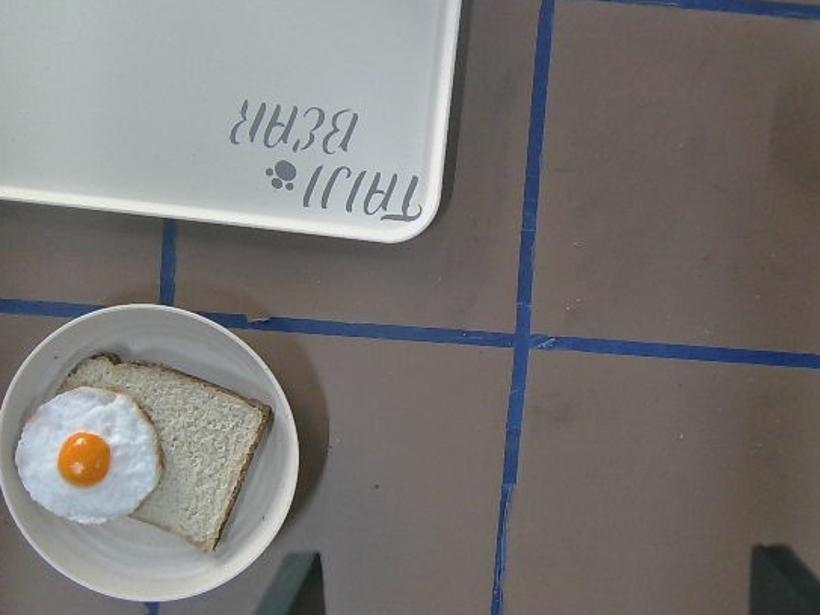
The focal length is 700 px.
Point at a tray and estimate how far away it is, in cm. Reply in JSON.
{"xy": [216, 85], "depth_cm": 47.0}
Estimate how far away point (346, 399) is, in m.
0.485
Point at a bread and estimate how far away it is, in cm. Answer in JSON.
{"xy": [210, 428], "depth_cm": 46.5}
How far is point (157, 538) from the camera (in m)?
0.483
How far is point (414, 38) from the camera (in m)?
0.470
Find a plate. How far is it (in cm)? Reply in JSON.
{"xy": [126, 559], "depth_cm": 47.9}
